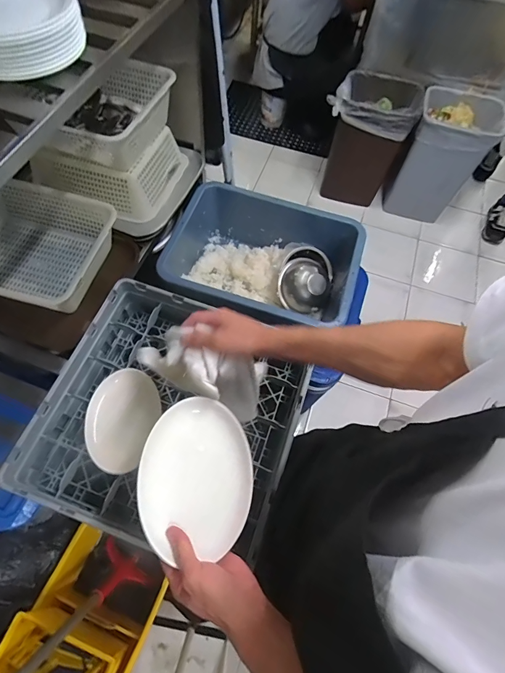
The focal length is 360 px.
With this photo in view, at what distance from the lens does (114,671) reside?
853 millimetres

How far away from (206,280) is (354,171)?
121.3 centimetres

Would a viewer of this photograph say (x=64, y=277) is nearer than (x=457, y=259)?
Yes

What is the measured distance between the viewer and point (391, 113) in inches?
63.57

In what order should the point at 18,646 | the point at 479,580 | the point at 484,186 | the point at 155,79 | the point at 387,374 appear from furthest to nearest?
the point at 484,186, the point at 155,79, the point at 18,646, the point at 387,374, the point at 479,580

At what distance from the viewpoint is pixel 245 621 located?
0.369 m

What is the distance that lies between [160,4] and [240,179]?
130.5 cm

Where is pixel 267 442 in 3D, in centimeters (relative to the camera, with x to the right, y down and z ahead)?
(3.2, 24.4, 81.5)

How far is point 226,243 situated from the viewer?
1244mm

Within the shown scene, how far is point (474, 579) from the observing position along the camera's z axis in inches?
7.64

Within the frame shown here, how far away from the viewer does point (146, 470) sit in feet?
1.495

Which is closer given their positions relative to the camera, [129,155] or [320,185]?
[129,155]

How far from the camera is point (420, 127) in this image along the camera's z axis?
156.6 cm

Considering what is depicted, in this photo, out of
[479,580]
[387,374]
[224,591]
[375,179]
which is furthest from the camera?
[375,179]

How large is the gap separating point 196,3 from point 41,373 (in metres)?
0.911

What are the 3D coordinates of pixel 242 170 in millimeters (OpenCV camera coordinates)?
(-61, -955, 2077)

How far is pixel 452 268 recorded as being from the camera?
6.235 ft

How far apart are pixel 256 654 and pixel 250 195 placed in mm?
1054

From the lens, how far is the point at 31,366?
80.4cm

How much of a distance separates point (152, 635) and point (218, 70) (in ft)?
5.716

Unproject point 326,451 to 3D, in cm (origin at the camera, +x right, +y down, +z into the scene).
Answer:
(10.3, 16.1, 50.2)

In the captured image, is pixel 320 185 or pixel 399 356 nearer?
pixel 399 356

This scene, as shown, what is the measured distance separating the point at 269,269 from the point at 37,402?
0.747 meters
